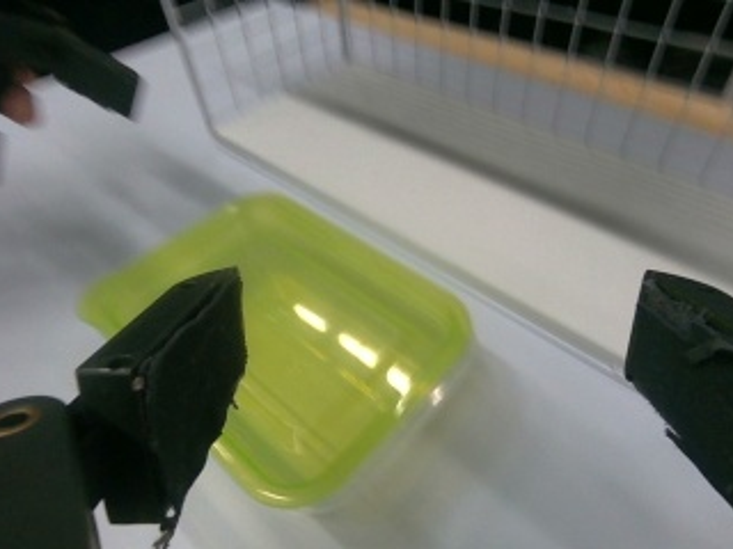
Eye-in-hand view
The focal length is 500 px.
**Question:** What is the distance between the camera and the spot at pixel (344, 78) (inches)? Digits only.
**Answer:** 17.4

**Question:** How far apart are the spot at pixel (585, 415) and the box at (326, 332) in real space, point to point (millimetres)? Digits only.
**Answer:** 133

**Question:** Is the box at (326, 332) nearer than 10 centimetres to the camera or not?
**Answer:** Nope

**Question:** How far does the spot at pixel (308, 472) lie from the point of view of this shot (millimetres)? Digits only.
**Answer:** 216

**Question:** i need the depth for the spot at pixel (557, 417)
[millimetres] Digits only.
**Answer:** 224

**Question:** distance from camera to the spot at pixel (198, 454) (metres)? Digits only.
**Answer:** 0.078

